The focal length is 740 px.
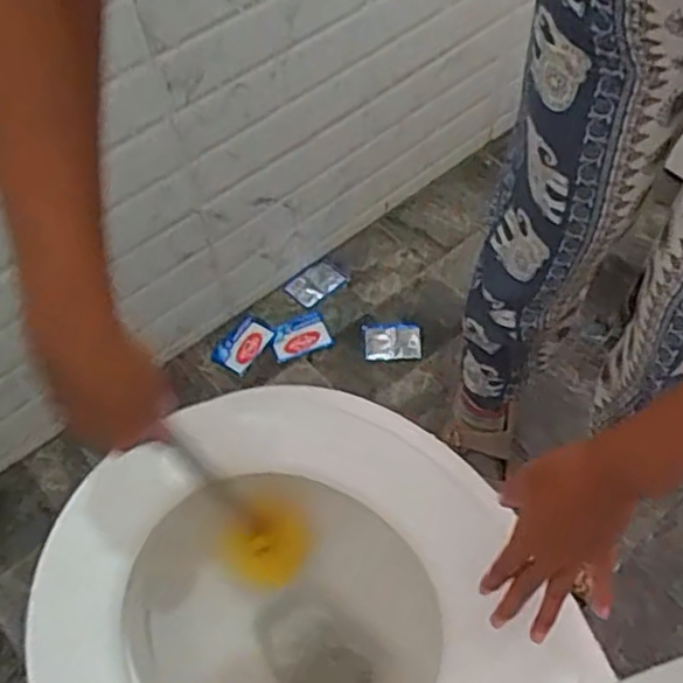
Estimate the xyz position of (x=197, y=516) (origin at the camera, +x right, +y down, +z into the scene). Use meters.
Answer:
(-0.132, 0.165, 0.700)

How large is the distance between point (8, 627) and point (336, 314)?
0.62 meters

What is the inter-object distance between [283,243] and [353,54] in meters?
0.30

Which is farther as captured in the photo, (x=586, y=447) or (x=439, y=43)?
(x=439, y=43)

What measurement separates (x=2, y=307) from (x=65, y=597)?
0.41m

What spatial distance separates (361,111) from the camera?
1066 millimetres

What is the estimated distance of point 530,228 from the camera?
2.131 feet

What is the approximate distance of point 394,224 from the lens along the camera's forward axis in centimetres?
127.7

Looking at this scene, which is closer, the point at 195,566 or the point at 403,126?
the point at 195,566

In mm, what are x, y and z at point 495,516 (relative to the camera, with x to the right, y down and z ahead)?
(126, 143, 590)

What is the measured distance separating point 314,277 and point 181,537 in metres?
0.60

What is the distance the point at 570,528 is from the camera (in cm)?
45.7

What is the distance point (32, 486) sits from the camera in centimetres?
103.9

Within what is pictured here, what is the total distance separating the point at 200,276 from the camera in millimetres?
1050

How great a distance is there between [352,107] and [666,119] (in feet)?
1.91

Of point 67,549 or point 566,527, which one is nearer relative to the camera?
point 566,527

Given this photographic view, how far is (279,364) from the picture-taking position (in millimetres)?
1131

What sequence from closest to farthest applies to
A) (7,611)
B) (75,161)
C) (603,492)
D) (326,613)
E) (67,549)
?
(75,161) < (603,492) < (67,549) < (326,613) < (7,611)

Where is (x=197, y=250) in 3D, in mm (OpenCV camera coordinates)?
(-191, -121, 1021)

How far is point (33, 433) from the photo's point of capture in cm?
103.0

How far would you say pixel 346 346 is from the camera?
1155 mm

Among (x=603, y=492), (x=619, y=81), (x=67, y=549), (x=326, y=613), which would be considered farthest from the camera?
(x=326, y=613)

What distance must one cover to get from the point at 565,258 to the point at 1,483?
0.81m
